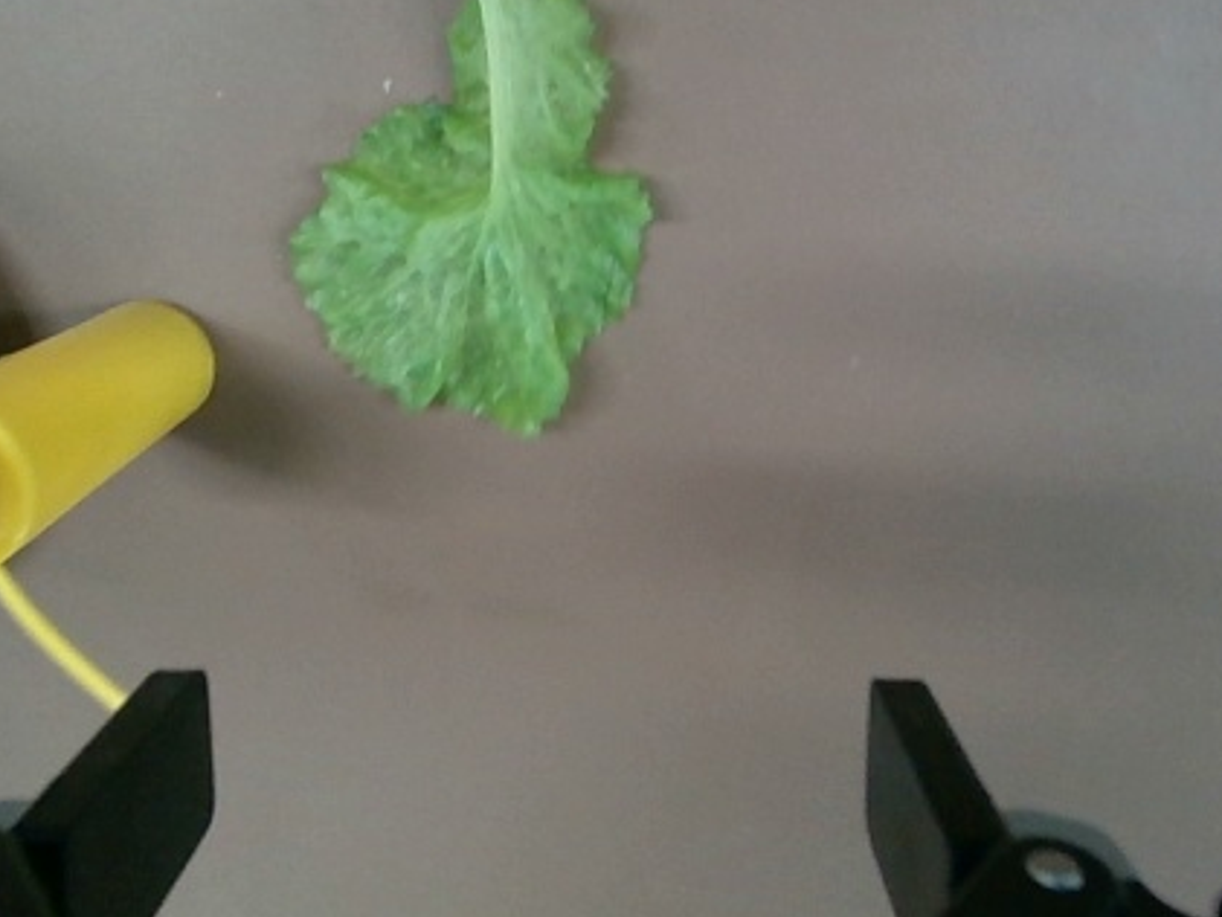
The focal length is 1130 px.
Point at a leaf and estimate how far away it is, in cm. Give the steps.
Location: (471, 248)
Edges: (389, 389), (590, 42)
Span in the image = √((590 − 389)² + (389 − 42)²) = 401 px
Real span ≈ 14.3 cm
Distance from the camera = focal length × real span ÷ span in the image = 1130 × 14.3 ÷ 401 = 40.3 cm
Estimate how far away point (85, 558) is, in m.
0.429
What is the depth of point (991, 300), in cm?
40.8
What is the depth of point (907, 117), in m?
0.395
